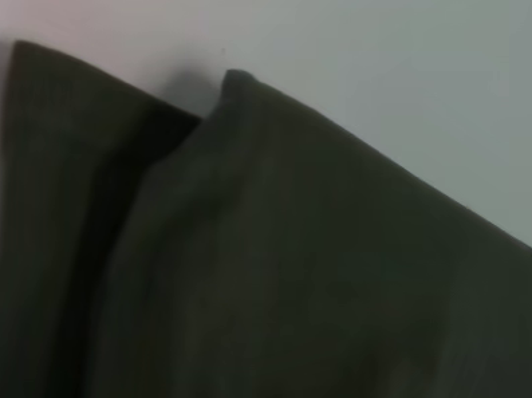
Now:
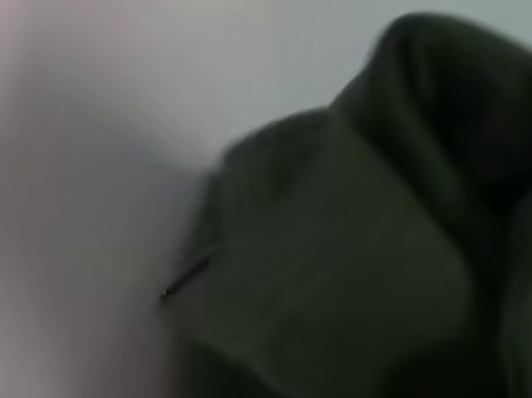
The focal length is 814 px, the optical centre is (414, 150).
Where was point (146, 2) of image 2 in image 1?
out of view
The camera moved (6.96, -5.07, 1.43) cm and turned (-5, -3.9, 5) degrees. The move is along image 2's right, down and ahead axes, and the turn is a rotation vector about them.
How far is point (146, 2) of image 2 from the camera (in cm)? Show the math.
Same point in image 1: out of view, so can't triangulate
Estimated depth ≈ 28.8 cm
